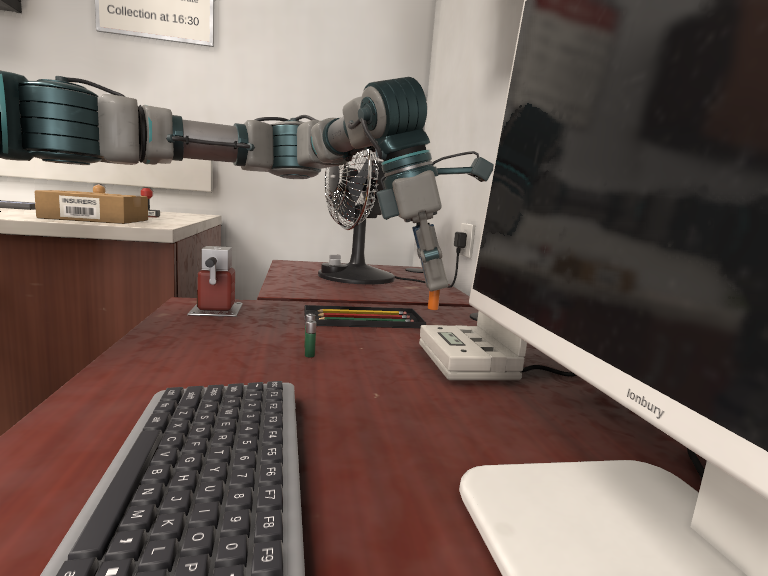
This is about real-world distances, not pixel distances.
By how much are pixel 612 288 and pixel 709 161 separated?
0.287ft

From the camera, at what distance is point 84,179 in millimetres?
1455

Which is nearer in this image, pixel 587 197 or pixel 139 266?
pixel 587 197

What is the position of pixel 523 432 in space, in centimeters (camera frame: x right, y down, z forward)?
(13.9, 14.4, 45.2)

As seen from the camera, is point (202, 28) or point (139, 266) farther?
point (202, 28)

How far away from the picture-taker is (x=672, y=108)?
25.1 centimetres

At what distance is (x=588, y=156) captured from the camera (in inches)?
12.60

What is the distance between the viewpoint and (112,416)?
422 mm

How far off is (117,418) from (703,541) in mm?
475

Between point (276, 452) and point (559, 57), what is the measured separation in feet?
1.27

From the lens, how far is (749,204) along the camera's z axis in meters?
0.20

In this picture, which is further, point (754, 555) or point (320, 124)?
point (320, 124)

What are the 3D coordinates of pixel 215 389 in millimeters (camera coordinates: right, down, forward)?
(-165, 99, 444)

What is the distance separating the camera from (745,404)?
194 mm

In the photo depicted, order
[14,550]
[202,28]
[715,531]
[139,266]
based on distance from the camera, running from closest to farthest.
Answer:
[14,550]
[715,531]
[139,266]
[202,28]

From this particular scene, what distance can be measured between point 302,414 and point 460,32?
1.24m

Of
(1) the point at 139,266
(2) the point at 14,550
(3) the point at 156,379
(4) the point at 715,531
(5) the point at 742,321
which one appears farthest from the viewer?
(1) the point at 139,266

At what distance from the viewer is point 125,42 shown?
1.42m

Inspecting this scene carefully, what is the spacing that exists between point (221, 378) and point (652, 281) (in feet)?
1.47

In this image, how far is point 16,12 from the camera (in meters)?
1.35

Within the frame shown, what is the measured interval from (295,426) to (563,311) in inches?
9.43

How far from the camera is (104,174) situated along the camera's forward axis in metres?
1.46

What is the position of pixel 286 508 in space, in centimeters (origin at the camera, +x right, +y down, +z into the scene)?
(-6.2, 14.0, 28.8)
